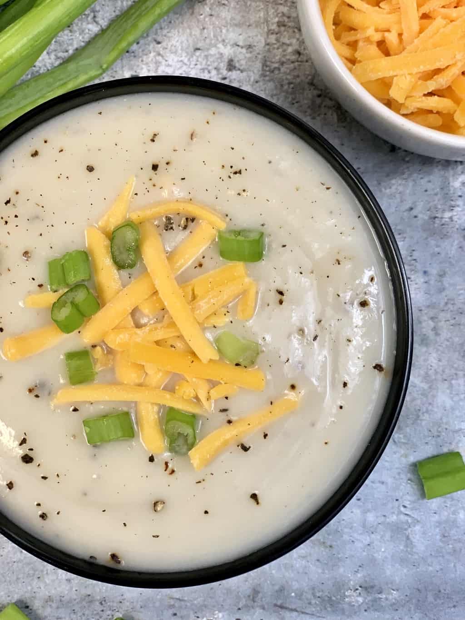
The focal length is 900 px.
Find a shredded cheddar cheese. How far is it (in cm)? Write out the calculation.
Position in the image: (124, 395)
Edges: (58, 392), (200, 405)
Apparent span = sqrt((200 - 58)**2 + (405 - 392)**2) = 143 px
Real span ~ 3.6 cm
Distance from the camera = focal length * real span / apparent span = 900 * 3.6 / 143 = 22.7 cm
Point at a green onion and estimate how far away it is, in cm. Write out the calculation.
Position in the image: (108, 428)
Edges: (84, 432), (132, 424)
Apparent span = sqrt((132 - 84)**2 + (432 - 424)**2) = 49 px
Real span ~ 1.3 cm
Distance from the camera = focal length * real span / apparent span = 900 * 1.3 / 49 = 23.9 cm
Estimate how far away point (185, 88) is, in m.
0.240
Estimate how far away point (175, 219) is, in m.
0.235
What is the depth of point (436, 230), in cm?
27.6
